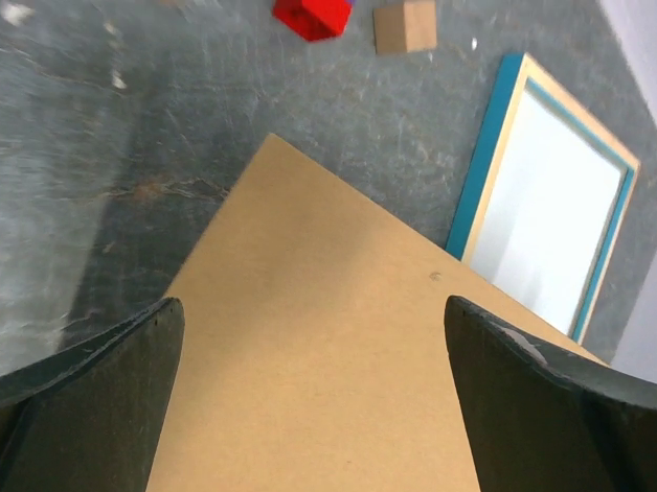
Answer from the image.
the small wooden cube seen at (416, 33) L-R distance from jaws (inches) ... 2.7 to the right
gripper advance to level with the small wooden cube seen at (416, 33) (inches) ... 8.5
